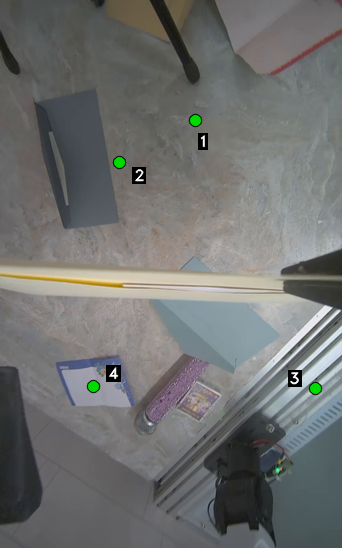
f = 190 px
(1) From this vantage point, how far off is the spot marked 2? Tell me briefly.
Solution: The spot marked 2 sits about 0.353 metres away.
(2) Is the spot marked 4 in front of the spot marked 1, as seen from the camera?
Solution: no
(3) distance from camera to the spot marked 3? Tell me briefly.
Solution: Roughly 0.382 metres.
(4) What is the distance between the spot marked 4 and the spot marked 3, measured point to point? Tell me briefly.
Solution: I'd say 0.463 metres.
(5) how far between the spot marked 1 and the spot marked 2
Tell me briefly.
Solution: Approximately 0.141 metres.
